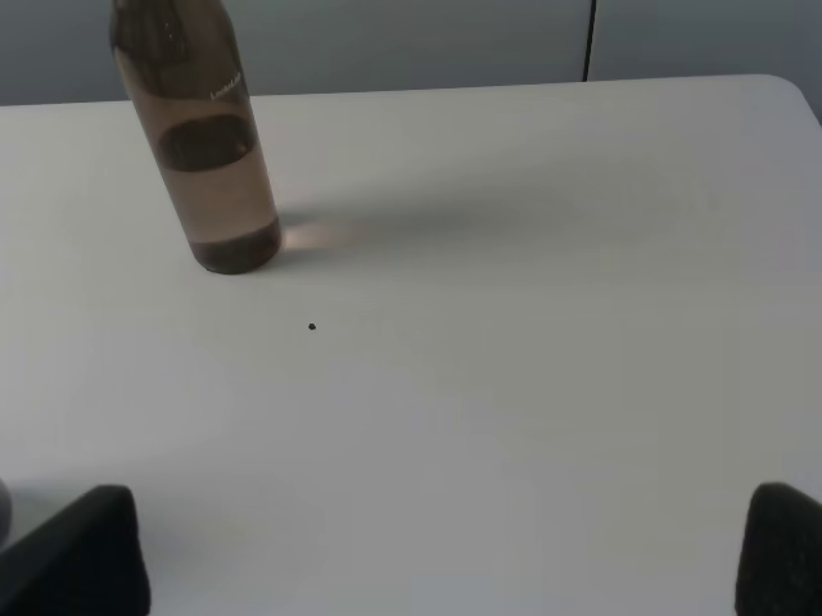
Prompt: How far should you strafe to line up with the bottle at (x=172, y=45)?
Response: Left: 0.118 m

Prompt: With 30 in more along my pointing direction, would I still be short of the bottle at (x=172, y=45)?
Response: No

